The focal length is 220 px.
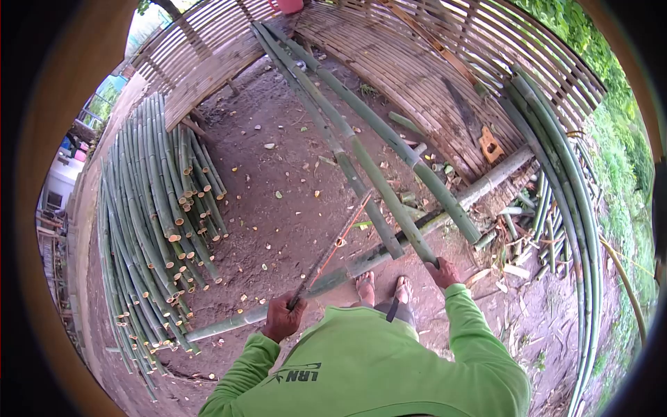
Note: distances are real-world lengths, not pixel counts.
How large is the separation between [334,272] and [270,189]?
945mm

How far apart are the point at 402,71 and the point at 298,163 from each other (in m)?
0.930

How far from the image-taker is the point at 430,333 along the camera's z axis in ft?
3.697

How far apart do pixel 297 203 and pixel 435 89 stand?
1.077m

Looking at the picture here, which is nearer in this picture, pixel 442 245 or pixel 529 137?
pixel 529 137

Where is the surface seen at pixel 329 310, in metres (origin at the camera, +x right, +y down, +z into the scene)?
(-0.027, 0.266, 0.518)

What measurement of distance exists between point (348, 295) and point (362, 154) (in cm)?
87.3

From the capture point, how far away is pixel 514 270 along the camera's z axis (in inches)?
42.67

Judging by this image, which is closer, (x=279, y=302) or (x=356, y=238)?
(x=279, y=302)

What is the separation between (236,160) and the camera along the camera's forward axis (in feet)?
5.151

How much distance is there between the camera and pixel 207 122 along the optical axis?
1.710 meters

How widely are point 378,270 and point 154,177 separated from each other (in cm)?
160.2

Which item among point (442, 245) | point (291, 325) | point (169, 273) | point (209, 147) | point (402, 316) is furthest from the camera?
point (209, 147)

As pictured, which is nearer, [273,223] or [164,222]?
[164,222]

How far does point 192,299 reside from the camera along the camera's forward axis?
1237 millimetres

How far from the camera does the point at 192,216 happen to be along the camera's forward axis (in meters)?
1.295

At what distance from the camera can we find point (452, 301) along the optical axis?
0.468 m

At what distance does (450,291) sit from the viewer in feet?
1.636

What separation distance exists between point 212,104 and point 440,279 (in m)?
2.405

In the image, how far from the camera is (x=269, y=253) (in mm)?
1334

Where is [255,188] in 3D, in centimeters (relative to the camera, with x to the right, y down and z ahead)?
(-61.4, -15.4, 148.0)

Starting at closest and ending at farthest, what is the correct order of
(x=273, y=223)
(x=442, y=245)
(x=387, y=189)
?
(x=387, y=189), (x=442, y=245), (x=273, y=223)

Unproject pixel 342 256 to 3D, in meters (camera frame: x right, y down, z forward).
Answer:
(0.014, 0.290, 1.285)
